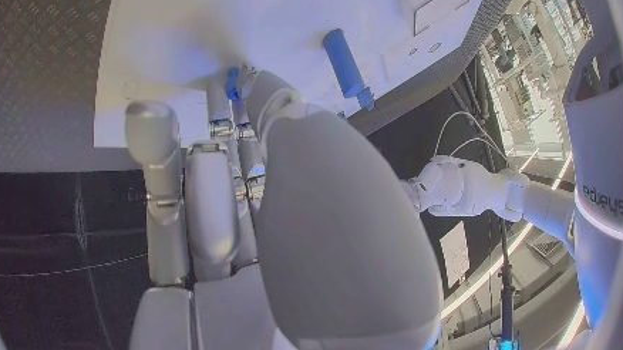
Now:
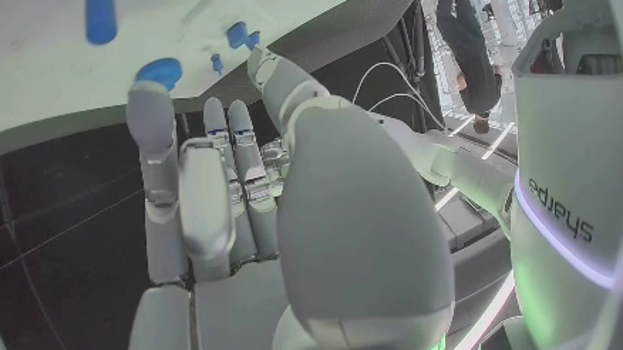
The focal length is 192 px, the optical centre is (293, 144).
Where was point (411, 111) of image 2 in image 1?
[479, 154]
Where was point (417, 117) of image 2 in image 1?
[485, 159]
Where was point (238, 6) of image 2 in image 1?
[373, 75]
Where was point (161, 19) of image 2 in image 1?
[325, 80]
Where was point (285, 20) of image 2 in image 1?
[391, 84]
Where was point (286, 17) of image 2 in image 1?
[394, 82]
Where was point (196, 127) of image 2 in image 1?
hidden
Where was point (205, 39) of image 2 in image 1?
[340, 98]
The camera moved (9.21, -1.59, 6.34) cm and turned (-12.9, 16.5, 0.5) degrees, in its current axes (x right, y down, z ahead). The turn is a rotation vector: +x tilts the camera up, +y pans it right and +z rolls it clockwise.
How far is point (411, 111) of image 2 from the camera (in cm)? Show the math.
Same point in image 1: (479, 154)
Lens distortion: too large to triangulate
Depth ≈ 68.8 cm
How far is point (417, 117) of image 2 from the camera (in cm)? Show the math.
Same point in image 1: (485, 159)
Lens distortion: too large to triangulate
Depth ≈ 68.3 cm
